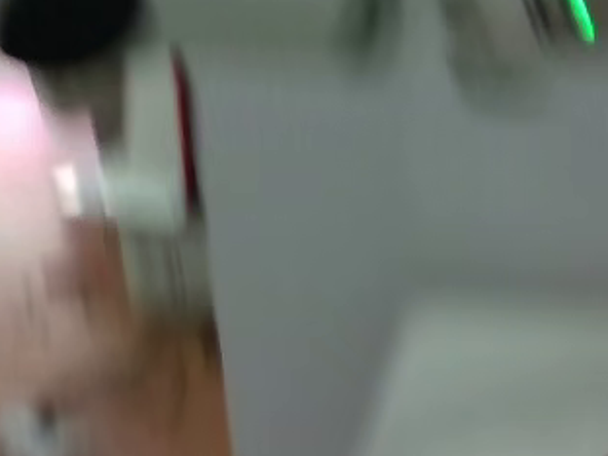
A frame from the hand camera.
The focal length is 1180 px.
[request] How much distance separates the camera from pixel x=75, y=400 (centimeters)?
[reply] 180.4 cm, roughly.
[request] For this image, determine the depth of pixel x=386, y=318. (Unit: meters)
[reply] It's 0.783 m away.
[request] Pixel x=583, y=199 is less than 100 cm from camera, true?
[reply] yes
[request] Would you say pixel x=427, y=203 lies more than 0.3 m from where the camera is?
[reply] yes
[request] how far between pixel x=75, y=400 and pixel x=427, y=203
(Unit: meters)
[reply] I'd say 1.181 m.
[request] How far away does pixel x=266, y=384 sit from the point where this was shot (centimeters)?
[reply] That's 82.9 cm.
